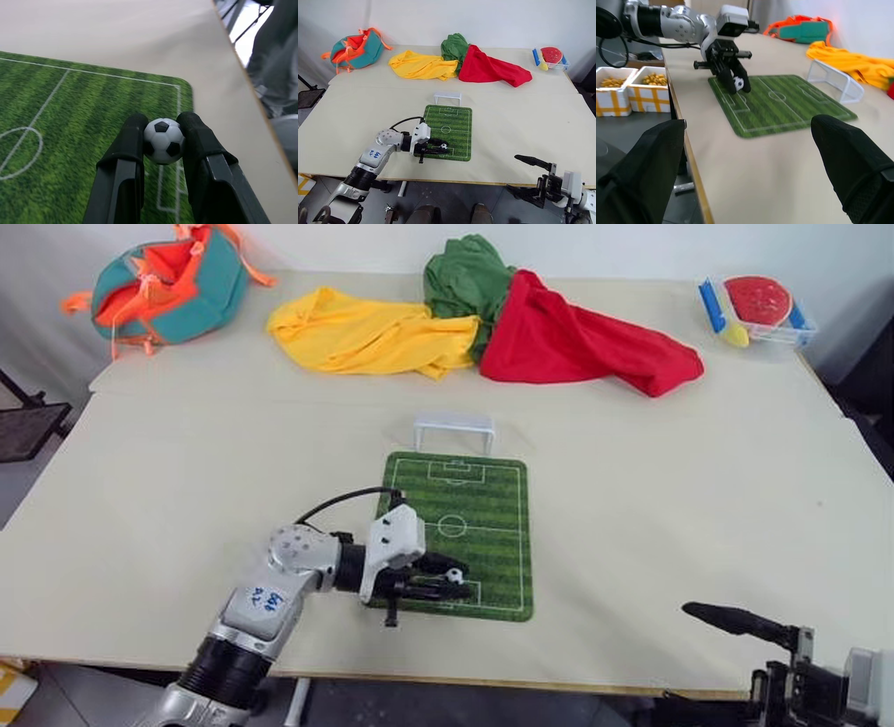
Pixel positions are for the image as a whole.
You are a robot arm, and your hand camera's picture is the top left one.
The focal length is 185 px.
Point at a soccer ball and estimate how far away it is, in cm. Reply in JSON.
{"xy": [163, 140], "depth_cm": 8.0}
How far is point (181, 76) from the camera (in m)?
0.202
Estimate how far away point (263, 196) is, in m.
0.122
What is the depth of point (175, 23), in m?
0.289
